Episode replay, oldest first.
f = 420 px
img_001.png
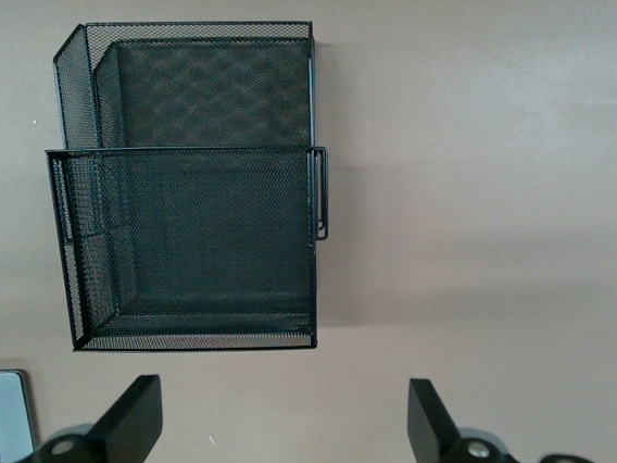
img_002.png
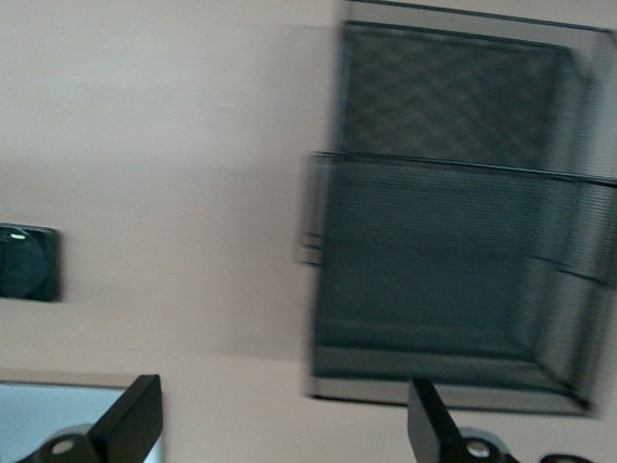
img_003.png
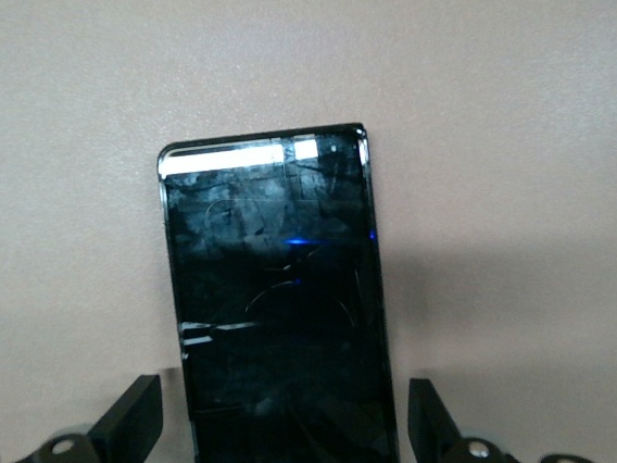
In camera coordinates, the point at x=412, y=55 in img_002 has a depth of 436 mm.
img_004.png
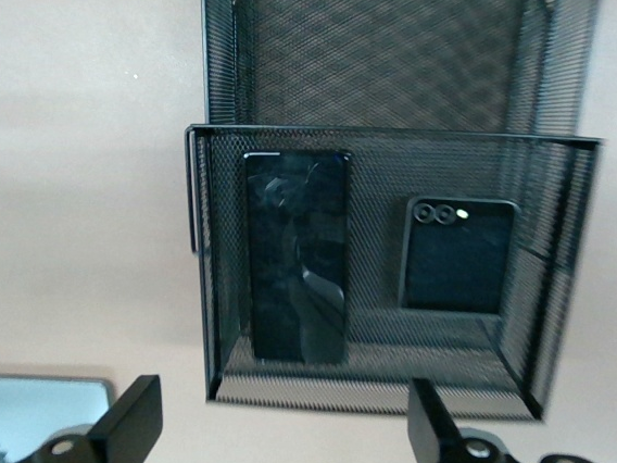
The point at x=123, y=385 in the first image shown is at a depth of 596 mm.
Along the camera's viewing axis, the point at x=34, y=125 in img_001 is 536 mm out.
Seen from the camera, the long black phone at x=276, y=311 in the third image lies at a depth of 145 mm.
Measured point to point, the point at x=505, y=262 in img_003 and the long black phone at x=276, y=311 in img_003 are 87 mm apart.
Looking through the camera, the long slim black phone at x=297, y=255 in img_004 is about 290 mm away.
